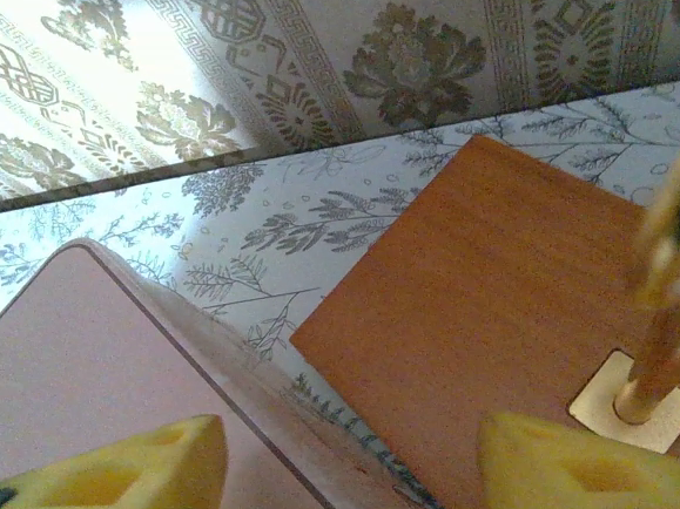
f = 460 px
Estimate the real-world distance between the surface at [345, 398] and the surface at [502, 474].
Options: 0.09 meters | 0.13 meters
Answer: 0.09 meters
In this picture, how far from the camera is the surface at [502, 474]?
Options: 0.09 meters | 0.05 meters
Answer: 0.09 meters
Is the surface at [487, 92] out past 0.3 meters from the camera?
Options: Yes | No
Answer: No
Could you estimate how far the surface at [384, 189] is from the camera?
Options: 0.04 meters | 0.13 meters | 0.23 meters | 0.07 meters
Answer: 0.23 meters
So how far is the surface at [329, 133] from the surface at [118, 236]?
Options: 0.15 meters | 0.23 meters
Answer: 0.15 meters
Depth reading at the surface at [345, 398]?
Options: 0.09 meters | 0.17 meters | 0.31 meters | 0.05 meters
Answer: 0.17 meters
